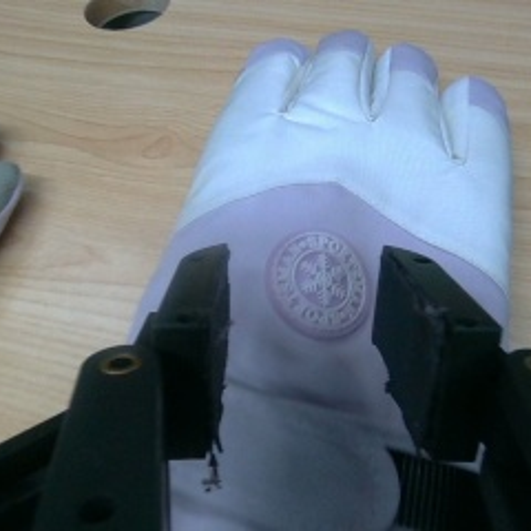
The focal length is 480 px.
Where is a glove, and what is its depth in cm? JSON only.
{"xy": [355, 162], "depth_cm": 14.8}
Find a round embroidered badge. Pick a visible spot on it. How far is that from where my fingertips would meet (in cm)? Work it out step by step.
Where the fingertips would meet: pixel (293, 293), depth ≈ 11.2 cm
Round embroidered badge: pixel (317, 277), depth ≈ 12.6 cm
Forward = object depth − fingertip depth = 12.6 − 11.2 = 1.4 cm
Right of the fingertips ≈ 0.7 cm
Down from the fingertips ≈ -0.3 cm
Straight-line distance = √(forward² + right² + down²) = √(1.4² + 0.7² + (-0.3)²) = 1.6 cm
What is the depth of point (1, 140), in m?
0.222
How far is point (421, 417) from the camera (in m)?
0.077
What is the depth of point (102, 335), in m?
0.164
